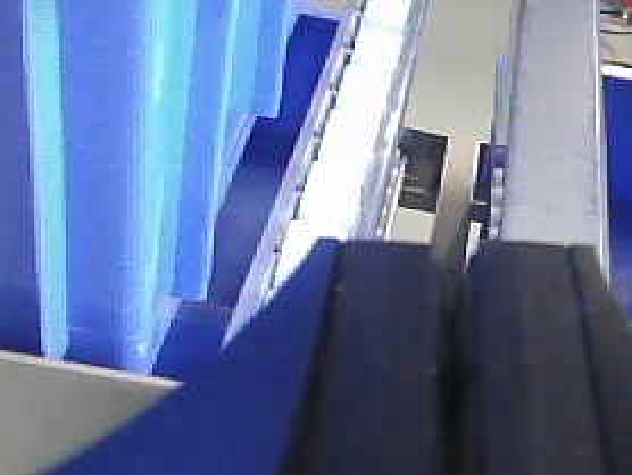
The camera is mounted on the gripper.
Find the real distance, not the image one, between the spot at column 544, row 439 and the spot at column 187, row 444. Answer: about 1.0in
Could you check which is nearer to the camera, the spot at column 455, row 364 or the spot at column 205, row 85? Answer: the spot at column 455, row 364
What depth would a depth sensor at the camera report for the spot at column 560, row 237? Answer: about 16.6in
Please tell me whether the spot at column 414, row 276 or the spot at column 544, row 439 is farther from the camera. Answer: the spot at column 414, row 276
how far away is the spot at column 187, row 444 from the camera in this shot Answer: about 3.2in
